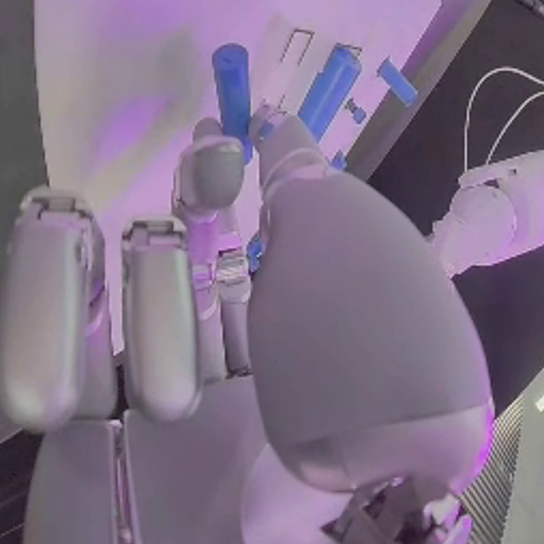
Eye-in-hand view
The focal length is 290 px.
Operator: Compared with the surface at x=298, y=110, is the surface at x=150, y=108 closer to the camera?
Robot: yes
Operator: Compute the norm of the vector from the surface at x=206, y=31 to the surface at x=106, y=206.
Robot: Roughly 0.089 m in a straight line.
Operator: how far is the surface at x=298, y=110 from the surface at x=150, y=108 in real life
Robot: It comes to 0.102 m.
Operator: Camera-wise, the surface at x=457, y=65 or the surface at x=106, y=206, which is closer?
Robot: It looks like the surface at x=106, y=206 is nearer.
Operator: Is the surface at x=510, y=234 further away from the camera than the surface at x=294, y=20?
Robot: yes
Operator: Looking at this photo, what's the depth of the surface at x=206, y=31?
Robot: I'd say 0.102 m.
